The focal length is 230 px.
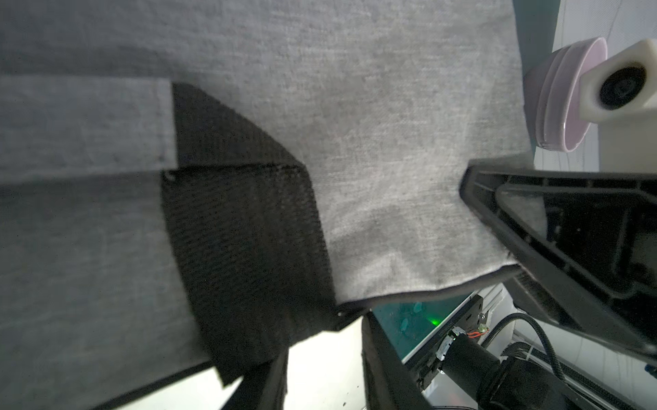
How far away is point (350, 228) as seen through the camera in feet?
0.282

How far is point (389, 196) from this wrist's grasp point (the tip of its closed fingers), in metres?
0.058

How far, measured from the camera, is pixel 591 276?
0.305 feet

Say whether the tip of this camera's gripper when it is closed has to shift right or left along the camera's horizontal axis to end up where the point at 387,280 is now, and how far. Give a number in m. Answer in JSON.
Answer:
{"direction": "right", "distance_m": 0.025}

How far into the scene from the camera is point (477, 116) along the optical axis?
0.345 ft

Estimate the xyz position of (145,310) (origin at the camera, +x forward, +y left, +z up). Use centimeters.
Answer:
(6.3, 4.9, -2.9)

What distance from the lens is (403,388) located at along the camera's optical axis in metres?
0.061

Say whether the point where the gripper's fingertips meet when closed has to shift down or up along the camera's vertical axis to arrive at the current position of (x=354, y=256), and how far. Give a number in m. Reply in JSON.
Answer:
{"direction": "up", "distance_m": 0.030}

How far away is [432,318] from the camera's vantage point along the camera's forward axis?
1.057ft

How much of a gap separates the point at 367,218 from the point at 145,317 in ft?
0.244

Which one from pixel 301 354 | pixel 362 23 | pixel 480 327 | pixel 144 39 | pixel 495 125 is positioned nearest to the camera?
pixel 144 39

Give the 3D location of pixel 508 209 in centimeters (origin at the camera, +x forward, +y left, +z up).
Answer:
(10.1, -8.0, -0.4)

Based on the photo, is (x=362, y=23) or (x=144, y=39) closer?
(x=144, y=39)

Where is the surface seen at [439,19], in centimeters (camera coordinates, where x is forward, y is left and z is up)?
(10.0, -5.0, 7.4)

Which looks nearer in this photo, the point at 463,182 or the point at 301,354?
the point at 463,182

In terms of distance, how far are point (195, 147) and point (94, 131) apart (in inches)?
0.84

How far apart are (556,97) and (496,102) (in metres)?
0.237

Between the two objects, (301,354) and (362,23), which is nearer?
(362,23)

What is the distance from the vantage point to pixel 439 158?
0.099m

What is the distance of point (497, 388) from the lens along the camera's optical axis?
298mm

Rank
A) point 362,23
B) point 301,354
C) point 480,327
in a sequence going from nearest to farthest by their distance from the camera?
point 362,23, point 301,354, point 480,327

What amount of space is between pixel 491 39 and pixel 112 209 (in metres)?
0.159

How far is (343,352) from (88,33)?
0.823 feet

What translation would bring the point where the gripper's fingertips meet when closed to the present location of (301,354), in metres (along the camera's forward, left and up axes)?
(0.093, 0.019, -0.069)

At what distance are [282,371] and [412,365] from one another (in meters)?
0.316

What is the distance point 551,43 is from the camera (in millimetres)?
322

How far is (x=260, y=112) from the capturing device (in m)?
0.074
